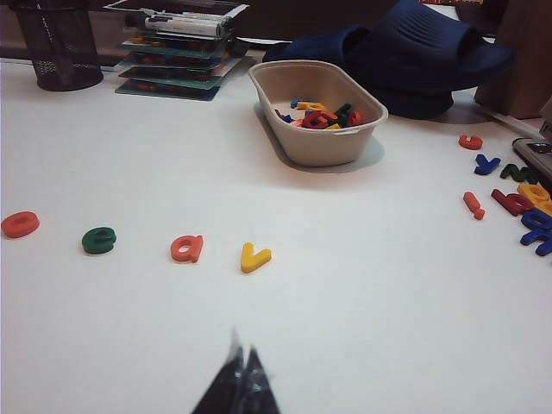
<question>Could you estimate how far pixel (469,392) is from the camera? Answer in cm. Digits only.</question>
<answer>21.3</answer>
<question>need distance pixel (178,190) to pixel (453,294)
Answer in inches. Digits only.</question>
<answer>9.3</answer>
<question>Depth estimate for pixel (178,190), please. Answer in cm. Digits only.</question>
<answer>35.1</answer>
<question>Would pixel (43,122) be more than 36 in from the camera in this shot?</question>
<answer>No.</answer>
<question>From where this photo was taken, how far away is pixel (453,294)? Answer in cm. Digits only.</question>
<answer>26.7</answer>
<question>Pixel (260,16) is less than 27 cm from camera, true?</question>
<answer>No.</answer>
